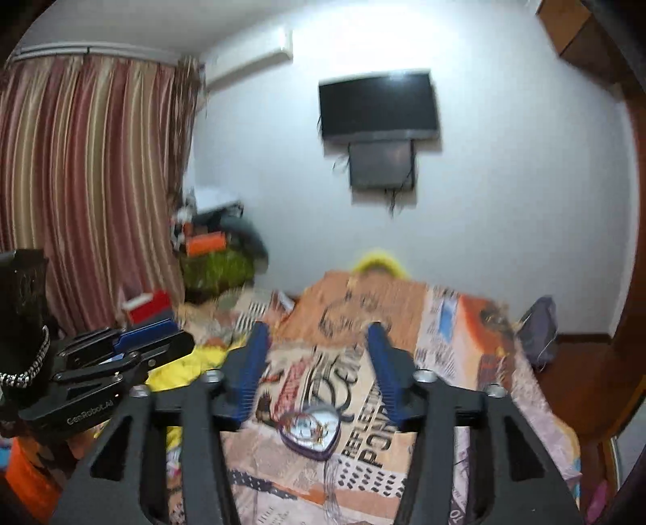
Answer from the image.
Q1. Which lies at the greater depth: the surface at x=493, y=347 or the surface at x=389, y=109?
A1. the surface at x=389, y=109

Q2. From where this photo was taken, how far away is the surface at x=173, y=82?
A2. 1.568m

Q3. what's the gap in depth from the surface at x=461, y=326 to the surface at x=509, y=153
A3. 0.346m

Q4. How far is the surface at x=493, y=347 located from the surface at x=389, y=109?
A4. 1.333m

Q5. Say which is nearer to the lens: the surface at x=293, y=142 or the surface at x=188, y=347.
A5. the surface at x=188, y=347

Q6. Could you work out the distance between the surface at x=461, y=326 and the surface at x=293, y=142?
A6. 1.543m

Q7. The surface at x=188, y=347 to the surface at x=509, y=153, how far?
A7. 1.671m

